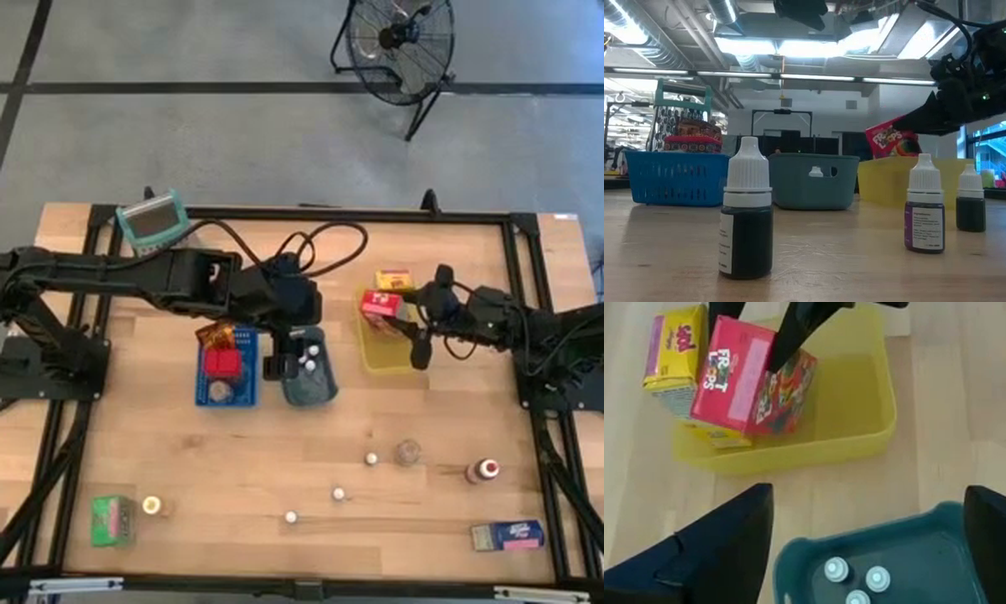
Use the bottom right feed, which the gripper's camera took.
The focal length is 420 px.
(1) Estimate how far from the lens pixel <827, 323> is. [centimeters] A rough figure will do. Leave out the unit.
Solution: 43
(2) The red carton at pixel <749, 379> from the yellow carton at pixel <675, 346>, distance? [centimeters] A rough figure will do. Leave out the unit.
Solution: 7
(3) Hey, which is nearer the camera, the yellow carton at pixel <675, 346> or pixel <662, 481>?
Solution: yellow carton at pixel <675, 346>
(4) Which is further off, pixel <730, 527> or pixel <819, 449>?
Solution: pixel <819, 449>
